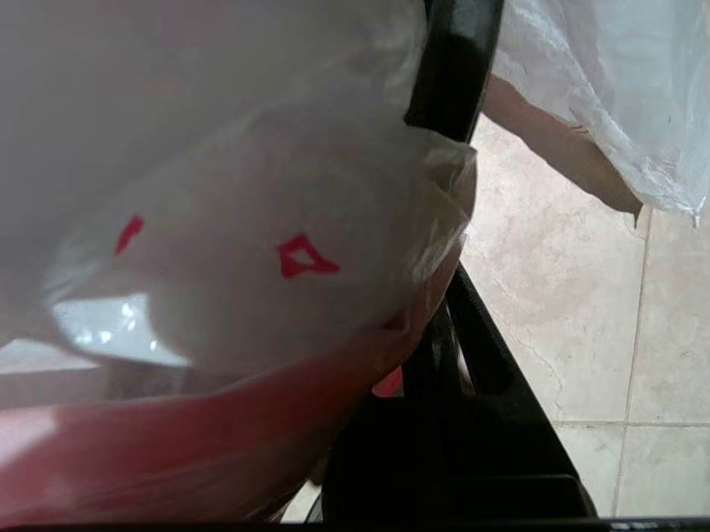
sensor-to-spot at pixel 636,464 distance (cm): 40.0
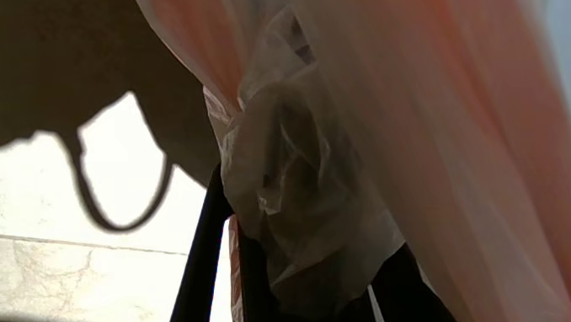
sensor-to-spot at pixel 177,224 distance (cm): 39.1
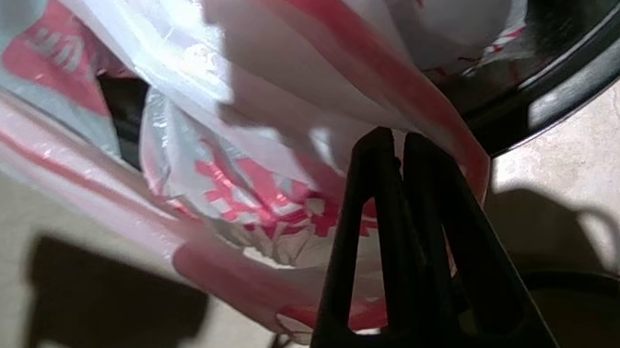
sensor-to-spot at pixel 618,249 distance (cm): 40.0
